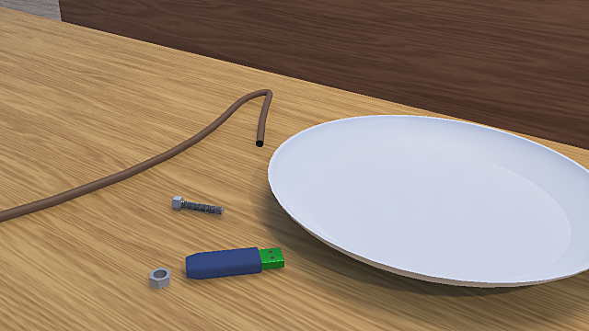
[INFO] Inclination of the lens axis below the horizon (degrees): 26
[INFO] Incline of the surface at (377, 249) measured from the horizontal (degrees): 0
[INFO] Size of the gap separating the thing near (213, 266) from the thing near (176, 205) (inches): 1.6
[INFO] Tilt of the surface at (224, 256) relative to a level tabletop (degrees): 0
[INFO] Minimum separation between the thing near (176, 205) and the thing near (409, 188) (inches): 1.2
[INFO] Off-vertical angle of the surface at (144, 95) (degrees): 90
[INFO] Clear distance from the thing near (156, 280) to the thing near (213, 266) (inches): 0.3
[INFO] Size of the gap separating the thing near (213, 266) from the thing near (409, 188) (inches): 0.6
